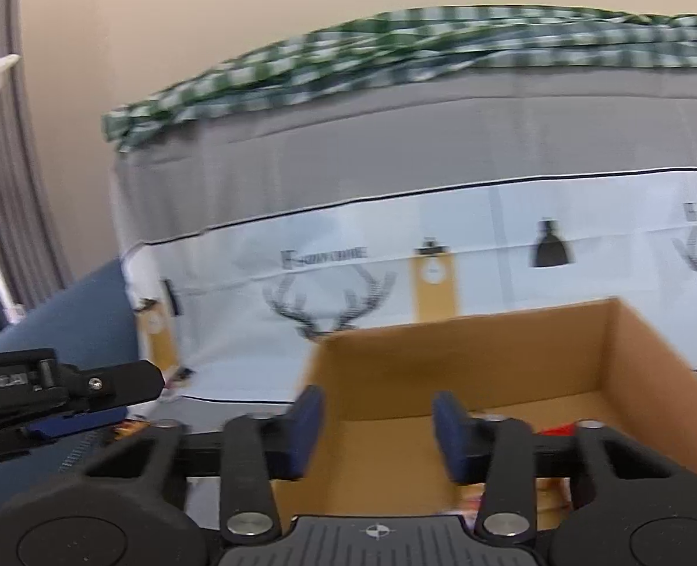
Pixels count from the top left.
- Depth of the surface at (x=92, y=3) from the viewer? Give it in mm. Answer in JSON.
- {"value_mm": 742}
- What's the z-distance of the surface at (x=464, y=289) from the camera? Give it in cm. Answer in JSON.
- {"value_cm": 58.5}
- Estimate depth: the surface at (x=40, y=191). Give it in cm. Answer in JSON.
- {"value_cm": 89.8}
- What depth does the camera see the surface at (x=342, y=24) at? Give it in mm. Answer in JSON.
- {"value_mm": 705}
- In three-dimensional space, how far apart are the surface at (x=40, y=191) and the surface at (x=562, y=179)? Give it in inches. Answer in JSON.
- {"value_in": 45.4}
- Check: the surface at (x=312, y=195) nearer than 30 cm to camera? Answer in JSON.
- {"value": false}
